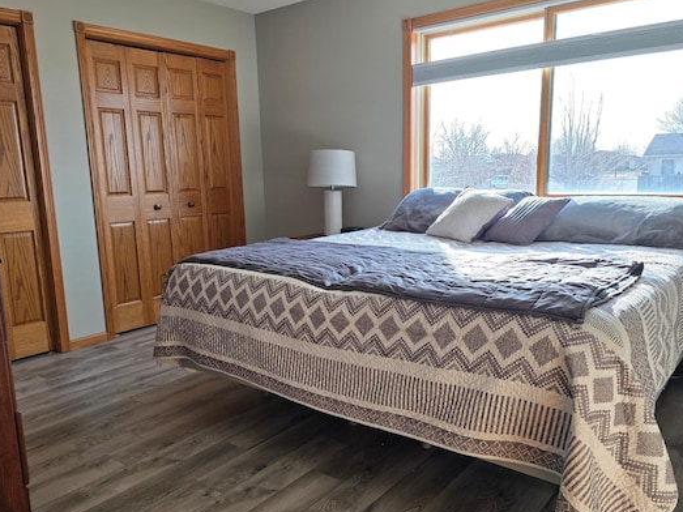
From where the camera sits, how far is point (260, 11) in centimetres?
444

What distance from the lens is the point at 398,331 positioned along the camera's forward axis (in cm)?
175

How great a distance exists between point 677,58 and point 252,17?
315 centimetres

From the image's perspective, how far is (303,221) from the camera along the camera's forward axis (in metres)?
4.55

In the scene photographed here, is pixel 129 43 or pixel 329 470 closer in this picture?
pixel 329 470

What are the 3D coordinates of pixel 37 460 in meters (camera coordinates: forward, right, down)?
(2.14, -1.22, 0.82)

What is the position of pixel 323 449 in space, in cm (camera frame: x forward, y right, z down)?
(218, -7, 79)

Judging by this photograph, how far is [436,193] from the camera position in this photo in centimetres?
350

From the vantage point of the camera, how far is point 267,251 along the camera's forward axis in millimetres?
2569

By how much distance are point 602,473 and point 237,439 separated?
1465 mm

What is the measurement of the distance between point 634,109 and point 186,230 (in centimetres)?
316

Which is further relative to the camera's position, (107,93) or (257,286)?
(107,93)

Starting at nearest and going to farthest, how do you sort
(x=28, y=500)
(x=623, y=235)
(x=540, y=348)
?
(x=28, y=500), (x=540, y=348), (x=623, y=235)

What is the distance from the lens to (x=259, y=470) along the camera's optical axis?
6.68 ft

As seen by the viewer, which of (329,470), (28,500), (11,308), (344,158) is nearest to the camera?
(28,500)

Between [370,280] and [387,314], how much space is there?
0.58ft

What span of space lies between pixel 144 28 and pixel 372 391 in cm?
320

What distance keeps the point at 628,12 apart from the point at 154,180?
323cm

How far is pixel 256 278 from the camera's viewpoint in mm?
2184

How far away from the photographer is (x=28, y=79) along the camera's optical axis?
3248mm

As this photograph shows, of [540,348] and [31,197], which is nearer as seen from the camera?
[540,348]

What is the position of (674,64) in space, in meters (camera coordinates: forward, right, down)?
(2.94, 1.80, -1.03)

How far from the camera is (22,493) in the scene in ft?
3.94
